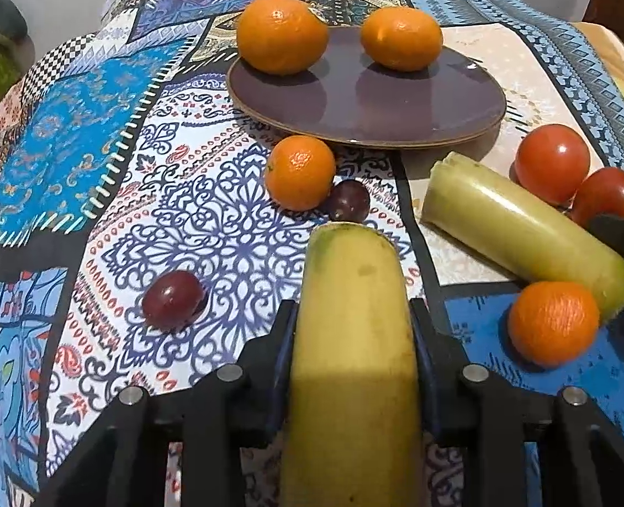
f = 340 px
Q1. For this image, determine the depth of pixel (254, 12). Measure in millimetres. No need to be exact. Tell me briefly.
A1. About 186 mm.

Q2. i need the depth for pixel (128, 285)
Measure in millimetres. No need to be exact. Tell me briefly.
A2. Close to 137 mm.

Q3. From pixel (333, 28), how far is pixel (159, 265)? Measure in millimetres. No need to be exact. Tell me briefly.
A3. Best guess: 253 mm.

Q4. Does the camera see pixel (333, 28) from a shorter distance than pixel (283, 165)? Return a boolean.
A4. False

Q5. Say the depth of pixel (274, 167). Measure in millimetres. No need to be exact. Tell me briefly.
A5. The camera is 143 mm from pixel (274, 167).

